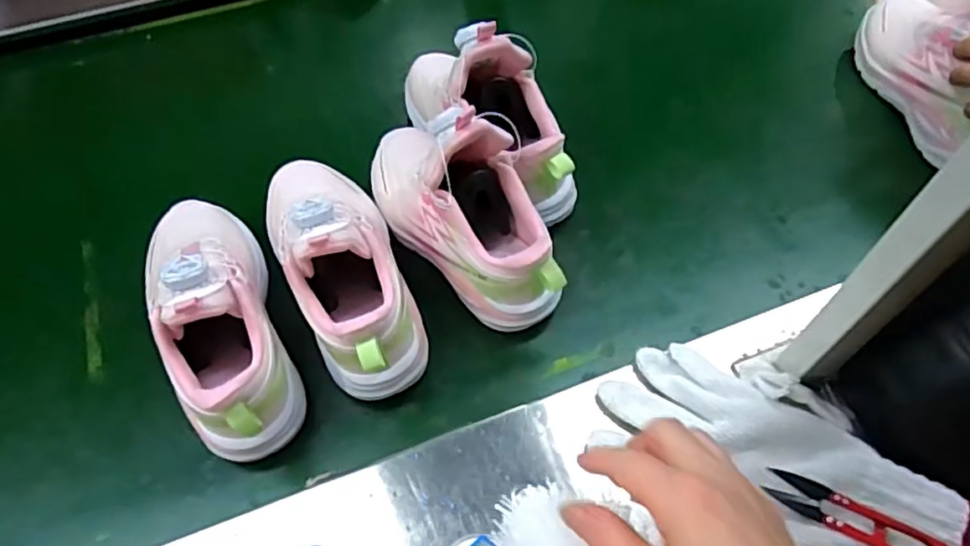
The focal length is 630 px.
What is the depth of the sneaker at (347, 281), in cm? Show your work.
Edges: (296, 159), (399, 393)
True size parallel to the image plane ≈ 18.6 cm
Size in pixels = sqrt((399 - 296)^2 + (393 - 159)^2) = 256 px
Distance = focal length * true size / size in pixels = 630 * 18.6 / 256 = 45.8 cm
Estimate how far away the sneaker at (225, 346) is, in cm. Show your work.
Edges: (179, 201), (258, 460)
True size parallel to the image plane ≈ 19.4 cm
Size in pixels = sqrt((258 - 179)^2 + (460 - 201)^2) = 271 px
Distance = focal length * true size / size in pixels = 630 * 19.4 / 271 = 45.1 cm
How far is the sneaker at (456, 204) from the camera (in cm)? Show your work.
Edges: (432, 120), (513, 333)
True size parallel to the image plane ≈ 17.5 cm
Size in pixels = sqrt((513 - 432)^2 + (333 - 120)^2) = 228 px
Distance = focal length * true size / size in pixels = 630 * 17.5 / 228 = 48.4 cm
